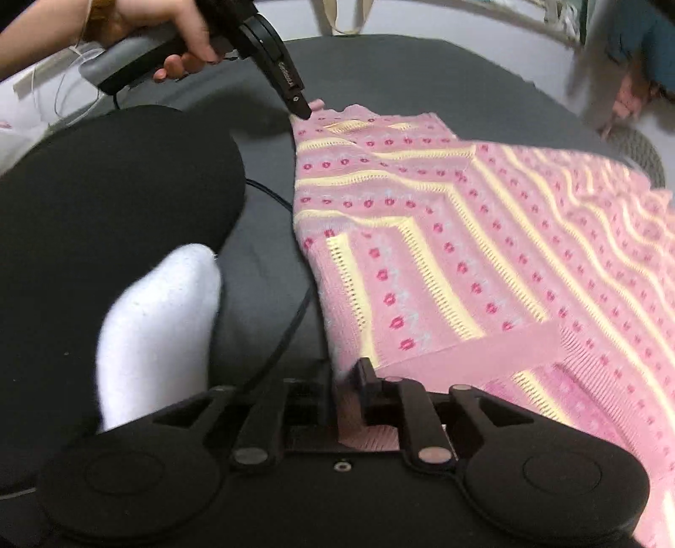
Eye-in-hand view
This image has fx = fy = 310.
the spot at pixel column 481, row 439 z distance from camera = 0.062 meters
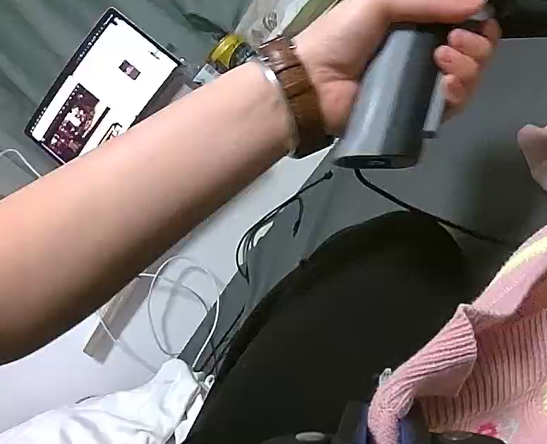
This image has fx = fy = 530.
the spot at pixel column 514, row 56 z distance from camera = 0.587 meters
